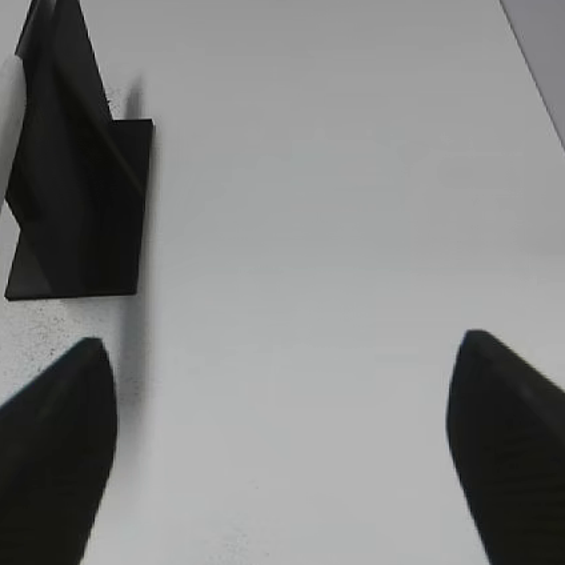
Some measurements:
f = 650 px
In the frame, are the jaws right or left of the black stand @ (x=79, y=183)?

right

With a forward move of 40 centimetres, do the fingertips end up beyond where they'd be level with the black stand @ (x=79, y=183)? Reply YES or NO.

YES.

